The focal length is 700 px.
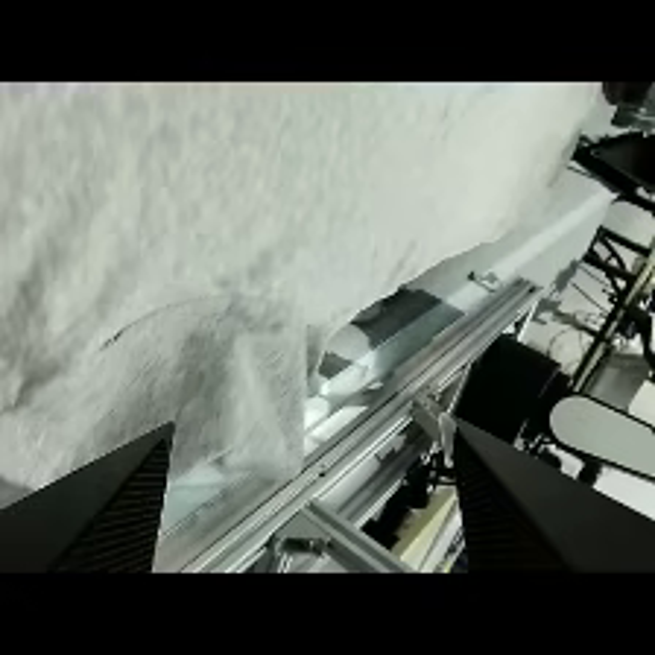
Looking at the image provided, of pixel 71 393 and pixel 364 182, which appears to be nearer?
pixel 71 393

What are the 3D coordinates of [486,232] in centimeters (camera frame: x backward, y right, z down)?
(-55.5, 14.3, -8.4)

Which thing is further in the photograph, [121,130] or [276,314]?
[276,314]

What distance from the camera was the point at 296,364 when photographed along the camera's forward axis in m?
0.361

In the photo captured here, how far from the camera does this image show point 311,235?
1.075 feet

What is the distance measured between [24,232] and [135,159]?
0.042 meters

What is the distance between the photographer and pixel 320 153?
0.980ft

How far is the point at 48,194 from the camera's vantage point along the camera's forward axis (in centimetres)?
19.6

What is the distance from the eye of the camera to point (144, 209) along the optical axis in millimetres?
229

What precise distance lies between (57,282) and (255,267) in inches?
4.13

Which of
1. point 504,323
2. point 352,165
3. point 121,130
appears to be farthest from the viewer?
point 504,323

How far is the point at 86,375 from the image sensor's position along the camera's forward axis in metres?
0.249

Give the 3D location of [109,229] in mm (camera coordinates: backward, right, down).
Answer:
(-221, -62, -34)

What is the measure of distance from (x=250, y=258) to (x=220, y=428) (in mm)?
85

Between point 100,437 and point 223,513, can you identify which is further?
point 223,513

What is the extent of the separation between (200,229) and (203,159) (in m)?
0.028

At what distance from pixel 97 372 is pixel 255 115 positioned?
0.357 feet

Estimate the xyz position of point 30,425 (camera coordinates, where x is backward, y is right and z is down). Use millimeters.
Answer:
(-239, -94, 30)

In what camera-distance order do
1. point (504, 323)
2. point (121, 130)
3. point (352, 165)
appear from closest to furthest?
1. point (121, 130)
2. point (352, 165)
3. point (504, 323)

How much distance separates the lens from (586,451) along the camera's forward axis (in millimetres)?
703

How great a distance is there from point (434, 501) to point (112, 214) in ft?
2.616

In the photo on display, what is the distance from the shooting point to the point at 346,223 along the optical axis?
35.2 centimetres

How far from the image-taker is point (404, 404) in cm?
60.1
